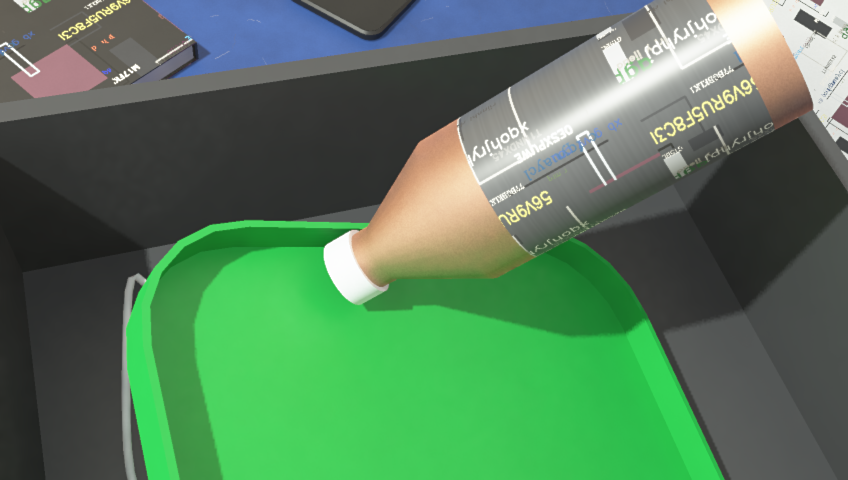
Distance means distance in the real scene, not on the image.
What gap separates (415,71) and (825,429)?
11.04 inches

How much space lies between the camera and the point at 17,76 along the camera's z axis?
1.765ft

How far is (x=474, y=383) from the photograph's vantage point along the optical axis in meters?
0.42

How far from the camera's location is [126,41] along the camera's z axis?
563mm

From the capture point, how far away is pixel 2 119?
39.2cm

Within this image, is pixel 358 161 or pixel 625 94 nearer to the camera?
pixel 625 94

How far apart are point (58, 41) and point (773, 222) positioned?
16.76 inches

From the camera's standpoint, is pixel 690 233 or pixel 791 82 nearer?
pixel 791 82

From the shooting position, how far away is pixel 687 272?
0.54 m

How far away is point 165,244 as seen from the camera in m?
0.50

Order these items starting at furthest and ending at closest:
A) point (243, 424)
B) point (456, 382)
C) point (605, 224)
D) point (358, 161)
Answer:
1. point (605, 224)
2. point (358, 161)
3. point (456, 382)
4. point (243, 424)

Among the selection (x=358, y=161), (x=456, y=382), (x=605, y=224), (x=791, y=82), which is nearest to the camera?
(x=791, y=82)

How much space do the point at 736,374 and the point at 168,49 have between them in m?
0.38

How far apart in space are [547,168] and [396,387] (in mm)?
118

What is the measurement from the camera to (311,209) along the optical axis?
519 millimetres

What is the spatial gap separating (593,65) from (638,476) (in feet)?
0.69

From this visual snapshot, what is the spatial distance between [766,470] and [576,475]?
12.1 centimetres

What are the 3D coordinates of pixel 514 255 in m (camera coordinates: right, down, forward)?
(0.036, 0.006, 0.362)

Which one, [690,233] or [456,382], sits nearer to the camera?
[456,382]

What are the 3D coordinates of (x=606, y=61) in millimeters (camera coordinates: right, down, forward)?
(66, -65, 335)

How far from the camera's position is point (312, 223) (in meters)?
0.40

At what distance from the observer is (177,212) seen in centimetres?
48.2

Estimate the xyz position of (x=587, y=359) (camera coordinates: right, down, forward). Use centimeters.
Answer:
(8.3, 6.0, 46.6)
